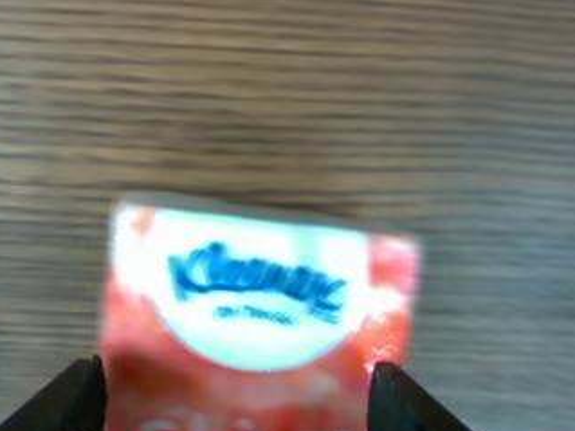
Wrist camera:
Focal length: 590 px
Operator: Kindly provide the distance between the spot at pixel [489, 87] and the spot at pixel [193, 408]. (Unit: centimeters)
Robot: around 9.3 centimetres
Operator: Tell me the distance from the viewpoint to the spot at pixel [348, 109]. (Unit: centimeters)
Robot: around 12.8 centimetres
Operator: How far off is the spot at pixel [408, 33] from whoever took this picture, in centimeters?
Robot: around 12.9 centimetres
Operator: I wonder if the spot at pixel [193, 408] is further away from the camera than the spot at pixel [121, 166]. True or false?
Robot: false
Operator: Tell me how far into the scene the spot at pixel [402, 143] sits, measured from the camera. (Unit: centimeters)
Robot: around 13.1 centimetres
